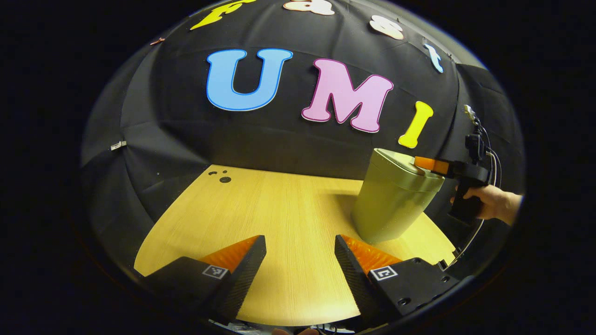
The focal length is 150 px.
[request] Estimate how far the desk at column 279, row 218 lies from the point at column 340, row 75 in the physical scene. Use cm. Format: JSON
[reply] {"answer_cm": 62.6}
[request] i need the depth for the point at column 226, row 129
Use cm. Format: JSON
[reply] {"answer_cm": 53.9}
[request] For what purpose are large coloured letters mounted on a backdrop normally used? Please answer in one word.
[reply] Decoration
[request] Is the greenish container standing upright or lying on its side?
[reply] The greenish container is standing upright.
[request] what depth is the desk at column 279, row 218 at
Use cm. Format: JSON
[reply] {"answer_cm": 46.0}
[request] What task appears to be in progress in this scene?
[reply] A hand-held gripper at the right appears to be manipulating the top of a greenish container.
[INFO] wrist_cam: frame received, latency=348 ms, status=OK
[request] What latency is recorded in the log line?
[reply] The recorded latency is 348 ms.
